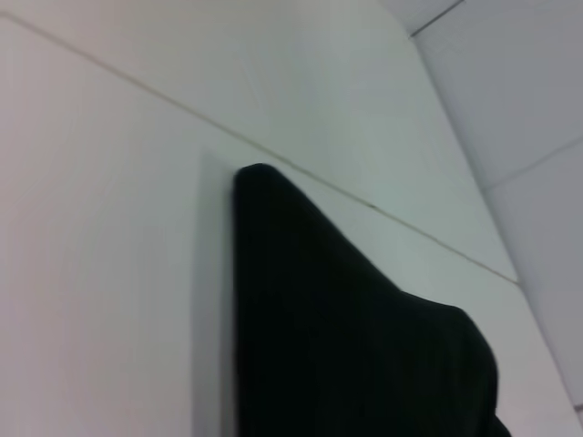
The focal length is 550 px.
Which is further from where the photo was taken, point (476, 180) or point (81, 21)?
point (476, 180)

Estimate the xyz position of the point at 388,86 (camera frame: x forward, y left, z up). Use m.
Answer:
(0.850, -0.158, 0.208)

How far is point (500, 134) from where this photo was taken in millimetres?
1019

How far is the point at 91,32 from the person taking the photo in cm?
34.4

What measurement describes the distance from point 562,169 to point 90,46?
2.734 feet

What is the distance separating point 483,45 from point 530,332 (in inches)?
22.18

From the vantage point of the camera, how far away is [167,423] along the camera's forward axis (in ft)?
0.82

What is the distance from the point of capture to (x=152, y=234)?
11.83 inches

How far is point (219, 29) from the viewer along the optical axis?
483 mm

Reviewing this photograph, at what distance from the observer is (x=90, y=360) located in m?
0.24

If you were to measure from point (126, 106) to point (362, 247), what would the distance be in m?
0.26

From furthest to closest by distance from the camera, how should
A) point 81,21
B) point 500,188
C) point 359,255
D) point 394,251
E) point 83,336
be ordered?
point 500,188, point 394,251, point 359,255, point 81,21, point 83,336

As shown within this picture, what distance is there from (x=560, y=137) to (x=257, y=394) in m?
0.84

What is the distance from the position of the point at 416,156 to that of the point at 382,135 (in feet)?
0.34

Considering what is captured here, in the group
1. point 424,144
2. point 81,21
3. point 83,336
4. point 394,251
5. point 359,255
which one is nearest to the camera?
point 83,336

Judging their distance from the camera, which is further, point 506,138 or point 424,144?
point 506,138

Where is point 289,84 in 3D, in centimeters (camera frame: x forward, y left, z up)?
(54.9, -0.4, 13.7)

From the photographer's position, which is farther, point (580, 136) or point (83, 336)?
point (580, 136)

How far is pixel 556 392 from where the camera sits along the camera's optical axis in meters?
0.79

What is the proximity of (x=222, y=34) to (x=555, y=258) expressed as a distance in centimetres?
68.6

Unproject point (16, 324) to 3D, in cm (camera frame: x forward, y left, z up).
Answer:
(21.8, 10.4, -4.0)

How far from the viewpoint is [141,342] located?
0.26m

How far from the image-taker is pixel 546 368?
2.656 ft
